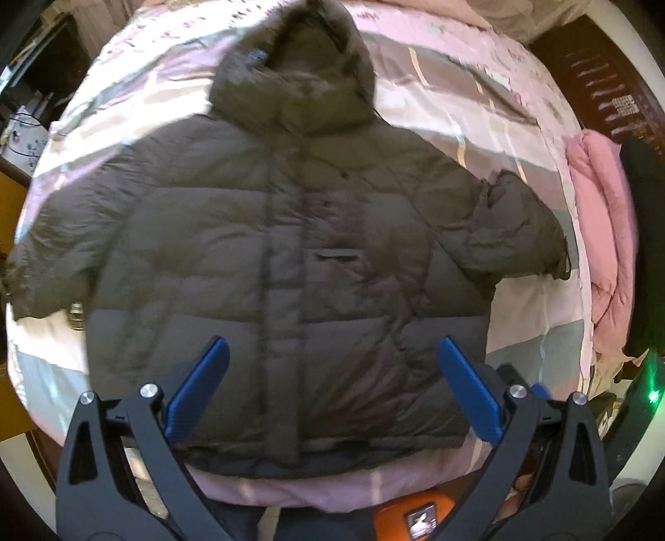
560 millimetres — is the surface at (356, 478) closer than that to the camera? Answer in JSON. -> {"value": true}
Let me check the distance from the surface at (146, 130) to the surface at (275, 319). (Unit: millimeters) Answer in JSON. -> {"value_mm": 391}
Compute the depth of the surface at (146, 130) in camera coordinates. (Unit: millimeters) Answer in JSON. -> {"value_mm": 306}
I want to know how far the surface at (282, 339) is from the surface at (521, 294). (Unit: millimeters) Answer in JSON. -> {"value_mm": 432}
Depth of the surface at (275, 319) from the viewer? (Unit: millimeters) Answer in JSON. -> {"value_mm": 290}
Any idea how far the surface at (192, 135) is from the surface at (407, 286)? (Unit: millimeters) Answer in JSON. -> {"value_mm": 378}
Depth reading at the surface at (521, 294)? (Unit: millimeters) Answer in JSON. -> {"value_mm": 388}
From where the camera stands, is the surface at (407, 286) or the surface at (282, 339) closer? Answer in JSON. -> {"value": "surface at (282, 339)"}
